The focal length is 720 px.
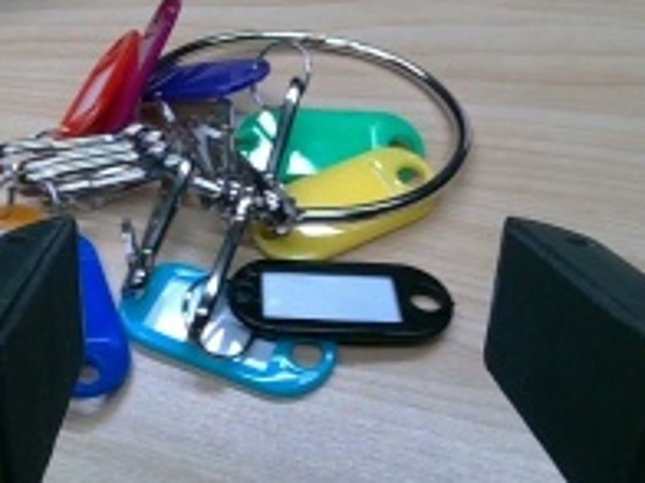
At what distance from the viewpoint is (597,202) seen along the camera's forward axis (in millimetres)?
182

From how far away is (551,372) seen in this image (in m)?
0.09

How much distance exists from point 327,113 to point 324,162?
1.9 cm

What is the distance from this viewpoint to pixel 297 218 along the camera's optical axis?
0.16 meters

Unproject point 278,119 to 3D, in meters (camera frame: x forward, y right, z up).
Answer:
(0.162, -0.010, 0.028)

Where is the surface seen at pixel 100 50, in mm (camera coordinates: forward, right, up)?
(218, -70, 60)

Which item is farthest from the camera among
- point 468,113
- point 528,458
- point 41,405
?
point 468,113

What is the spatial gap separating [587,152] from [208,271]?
10.4 centimetres

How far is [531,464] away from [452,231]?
0.06m

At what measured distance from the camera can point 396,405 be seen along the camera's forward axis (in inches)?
5.62

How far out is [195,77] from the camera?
7.27 inches

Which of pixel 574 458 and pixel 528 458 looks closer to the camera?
pixel 574 458

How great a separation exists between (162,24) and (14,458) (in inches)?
5.60

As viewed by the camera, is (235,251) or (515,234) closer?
(515,234)

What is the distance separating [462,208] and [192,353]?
76 mm

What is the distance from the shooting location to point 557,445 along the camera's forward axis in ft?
0.29

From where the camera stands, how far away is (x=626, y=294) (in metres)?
0.08

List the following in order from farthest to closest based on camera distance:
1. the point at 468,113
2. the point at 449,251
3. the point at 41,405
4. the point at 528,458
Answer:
the point at 468,113
the point at 449,251
the point at 528,458
the point at 41,405

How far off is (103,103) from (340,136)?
2.41 inches

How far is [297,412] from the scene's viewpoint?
0.462ft

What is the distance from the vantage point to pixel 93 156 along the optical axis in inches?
6.43

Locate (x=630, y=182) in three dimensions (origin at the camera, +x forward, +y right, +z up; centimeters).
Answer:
(18.7, 7.5, 1.5)
